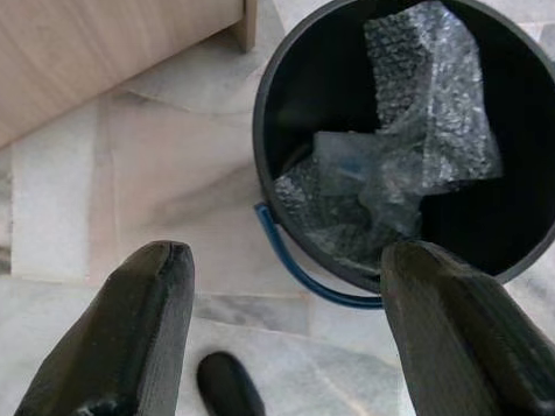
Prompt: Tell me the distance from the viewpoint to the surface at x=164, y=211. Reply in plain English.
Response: Somewhere near 66.9 cm.

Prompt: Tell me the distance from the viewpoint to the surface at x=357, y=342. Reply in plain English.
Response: Somewhere near 64.3 cm.

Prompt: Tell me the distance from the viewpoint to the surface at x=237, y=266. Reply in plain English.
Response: Somewhere near 65.6 cm.

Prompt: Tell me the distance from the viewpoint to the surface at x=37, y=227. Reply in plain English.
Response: Somewhere near 65.3 cm.

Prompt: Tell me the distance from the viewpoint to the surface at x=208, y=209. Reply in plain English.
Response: Somewhere near 67.2 cm.

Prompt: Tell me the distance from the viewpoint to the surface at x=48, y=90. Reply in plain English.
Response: Somewhere near 53.9 cm.

